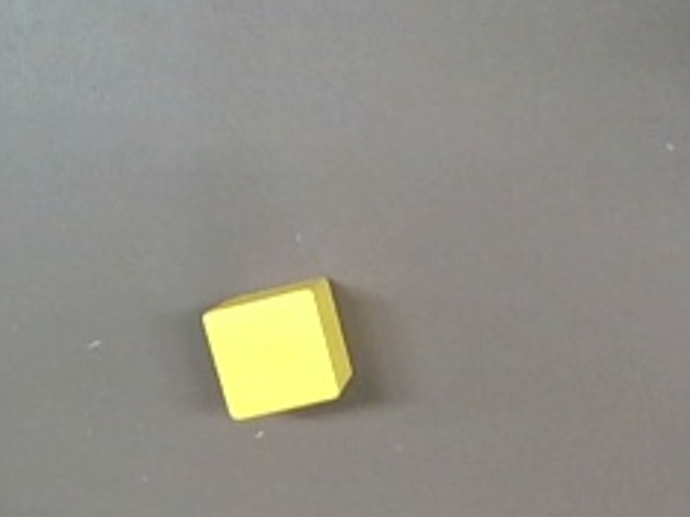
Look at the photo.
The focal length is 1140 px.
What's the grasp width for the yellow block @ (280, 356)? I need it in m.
0.06 meters
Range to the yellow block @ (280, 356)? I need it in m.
0.49 meters
